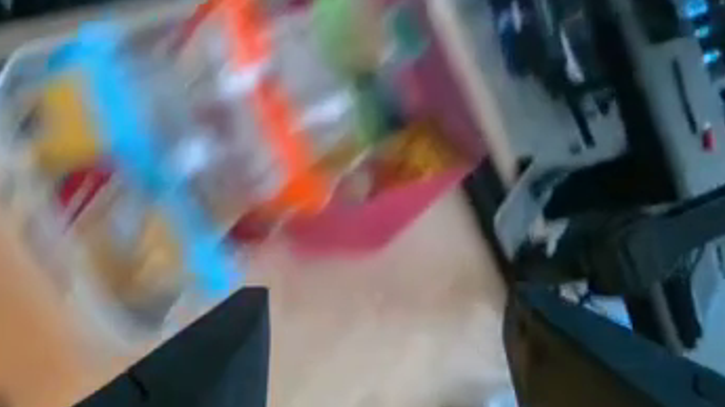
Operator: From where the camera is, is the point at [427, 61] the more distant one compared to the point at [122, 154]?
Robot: yes
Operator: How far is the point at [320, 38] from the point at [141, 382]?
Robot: distance from the point at [320, 38] to the point at [141, 382] is roughly 0.320 metres
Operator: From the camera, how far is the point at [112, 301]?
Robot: The picture puts the point at [112, 301] at a depth of 0.286 metres.
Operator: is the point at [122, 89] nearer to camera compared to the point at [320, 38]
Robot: yes
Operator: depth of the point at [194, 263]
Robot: Along the camera's viewing axis, the point at [194, 263] is 0.270 metres out.
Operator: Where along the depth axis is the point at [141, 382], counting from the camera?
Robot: The range from the camera to the point at [141, 382] is 0.071 metres.
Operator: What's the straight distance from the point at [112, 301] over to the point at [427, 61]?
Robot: The point at [112, 301] and the point at [427, 61] sit about 0.465 metres from each other.
